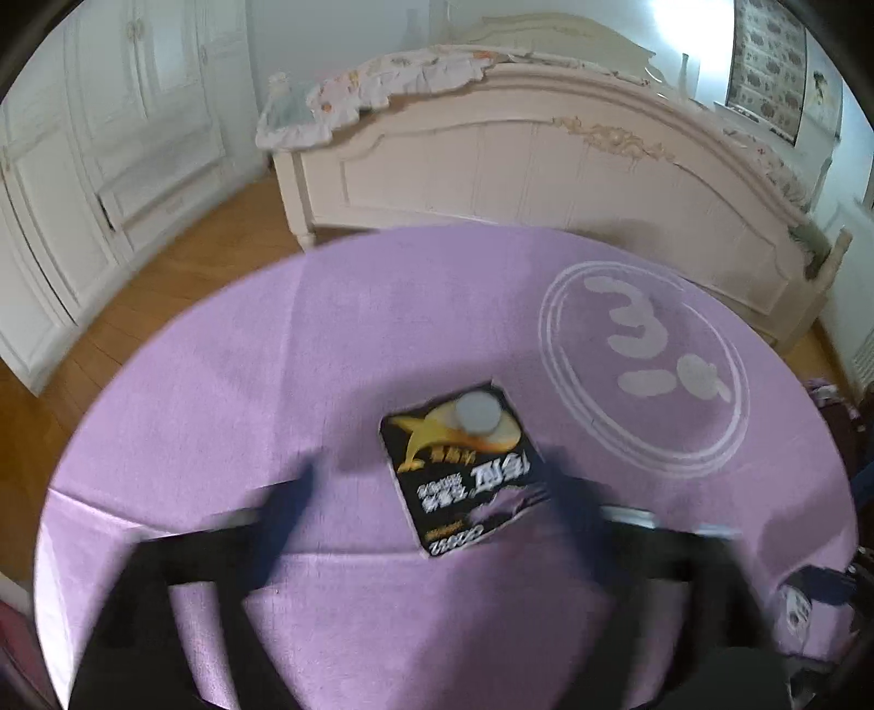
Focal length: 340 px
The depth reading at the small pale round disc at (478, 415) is 13.8 cm.
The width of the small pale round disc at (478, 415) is 2.0 cm.
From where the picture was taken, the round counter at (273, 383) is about 14.4 cm away.
